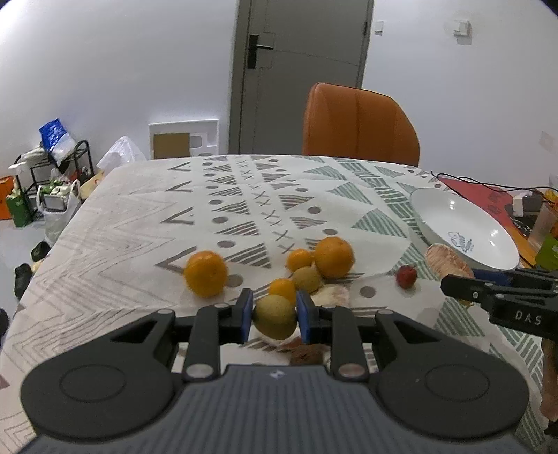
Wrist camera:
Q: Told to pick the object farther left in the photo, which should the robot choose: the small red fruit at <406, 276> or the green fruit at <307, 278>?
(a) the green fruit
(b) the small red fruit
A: (a)
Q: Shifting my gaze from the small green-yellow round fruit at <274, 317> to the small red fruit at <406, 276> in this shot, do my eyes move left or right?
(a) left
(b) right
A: (b)
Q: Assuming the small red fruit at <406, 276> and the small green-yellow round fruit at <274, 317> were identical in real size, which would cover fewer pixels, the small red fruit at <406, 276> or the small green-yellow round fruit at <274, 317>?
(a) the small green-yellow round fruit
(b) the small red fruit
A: (b)
